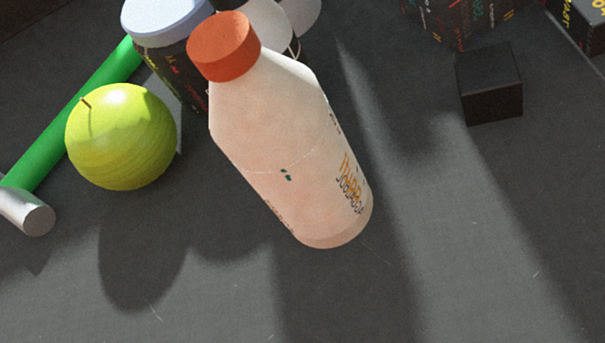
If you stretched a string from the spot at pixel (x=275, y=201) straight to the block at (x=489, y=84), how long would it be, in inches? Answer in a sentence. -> My estimate is 5.8 inches.
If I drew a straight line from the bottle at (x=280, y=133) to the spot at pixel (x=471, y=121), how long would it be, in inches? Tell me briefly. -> Looks like 6.1 inches.
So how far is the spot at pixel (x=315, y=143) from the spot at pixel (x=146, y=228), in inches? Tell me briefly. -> 7.7 inches or so.
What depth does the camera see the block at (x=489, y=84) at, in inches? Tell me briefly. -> Around 12.5 inches.
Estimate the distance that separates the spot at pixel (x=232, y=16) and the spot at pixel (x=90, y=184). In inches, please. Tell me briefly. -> Approximately 10.8 inches.
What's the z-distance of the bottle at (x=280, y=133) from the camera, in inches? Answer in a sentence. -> It's 9.6 inches away.
